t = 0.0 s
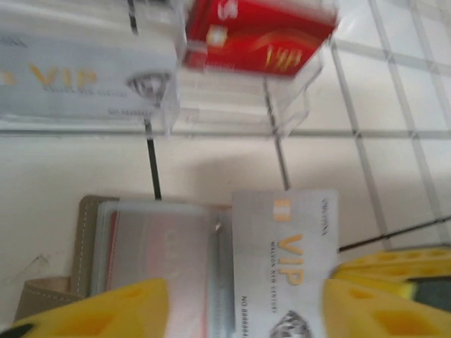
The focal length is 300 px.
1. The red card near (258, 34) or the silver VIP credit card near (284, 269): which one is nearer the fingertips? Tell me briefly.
The silver VIP credit card is nearest.
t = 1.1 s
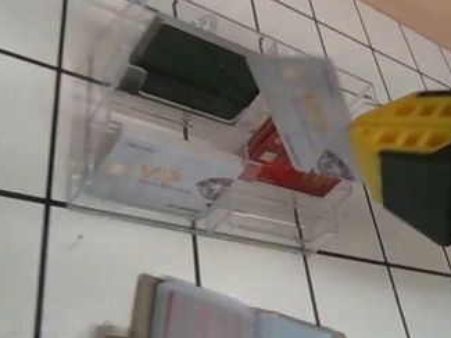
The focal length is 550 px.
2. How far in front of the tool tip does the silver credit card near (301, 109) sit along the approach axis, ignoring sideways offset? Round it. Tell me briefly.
Close to 20 cm.
